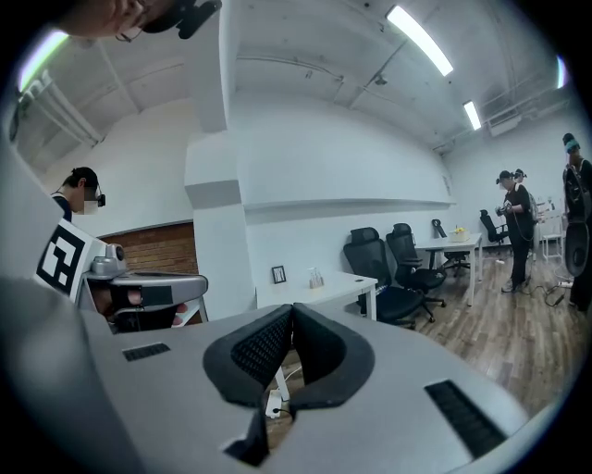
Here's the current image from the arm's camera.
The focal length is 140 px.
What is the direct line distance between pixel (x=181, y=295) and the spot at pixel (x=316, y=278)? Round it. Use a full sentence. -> A straight line from pixel (x=181, y=295) to the spot at pixel (x=316, y=278) would be 94 centimeters long.
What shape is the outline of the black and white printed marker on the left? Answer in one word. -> Square
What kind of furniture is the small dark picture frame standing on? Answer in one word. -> Table
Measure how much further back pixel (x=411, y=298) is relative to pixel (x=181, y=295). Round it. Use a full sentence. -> Compared with pixel (x=181, y=295), pixel (x=411, y=298) is farther from the lens by 90 centimeters.
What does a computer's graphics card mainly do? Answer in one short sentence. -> It produces the images shown on the screen.
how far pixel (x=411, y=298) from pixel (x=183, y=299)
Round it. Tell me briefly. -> Pixel (x=411, y=298) and pixel (x=183, y=299) are 158 centimeters apart.
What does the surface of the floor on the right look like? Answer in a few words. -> Wood-grain planks
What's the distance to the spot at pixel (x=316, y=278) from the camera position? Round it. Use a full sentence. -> The distance between the camera and the spot at pixel (x=316, y=278) comes out to 99 centimeters.
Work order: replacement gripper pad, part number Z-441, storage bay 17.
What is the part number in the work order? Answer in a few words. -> Z-441
